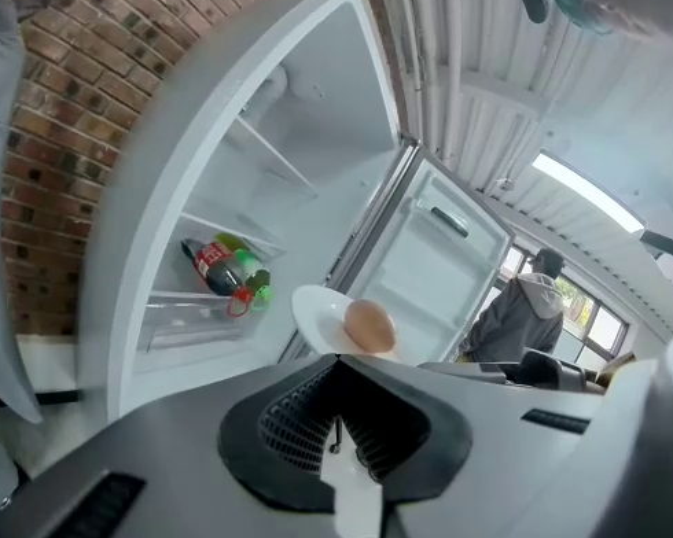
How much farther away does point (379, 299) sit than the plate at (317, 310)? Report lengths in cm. 36.9
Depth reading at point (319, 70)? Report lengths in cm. 34.3
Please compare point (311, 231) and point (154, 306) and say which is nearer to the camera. point (154, 306)
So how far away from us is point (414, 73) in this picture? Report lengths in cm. 109.0
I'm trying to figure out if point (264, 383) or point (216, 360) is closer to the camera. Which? point (264, 383)
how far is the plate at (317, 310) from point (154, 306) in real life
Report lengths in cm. 35.5
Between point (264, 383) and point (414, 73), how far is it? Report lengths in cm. 188.1
